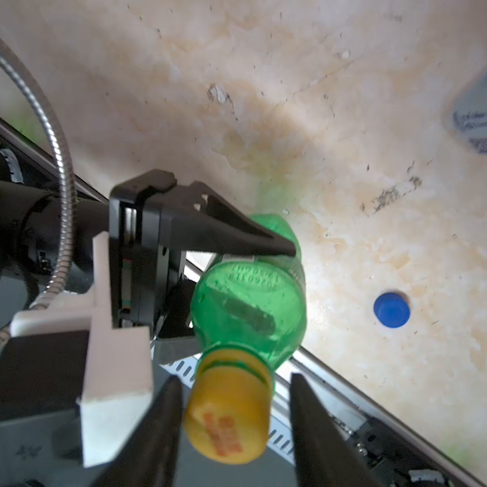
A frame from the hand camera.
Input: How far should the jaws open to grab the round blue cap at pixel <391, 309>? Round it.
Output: 3 centimetres
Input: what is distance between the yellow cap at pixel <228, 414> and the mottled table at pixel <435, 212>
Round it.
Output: 27 centimetres
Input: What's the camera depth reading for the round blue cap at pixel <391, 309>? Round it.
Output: 28 centimetres
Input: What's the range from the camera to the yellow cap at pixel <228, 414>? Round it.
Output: 9 centimetres
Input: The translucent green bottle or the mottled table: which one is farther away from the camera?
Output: the mottled table
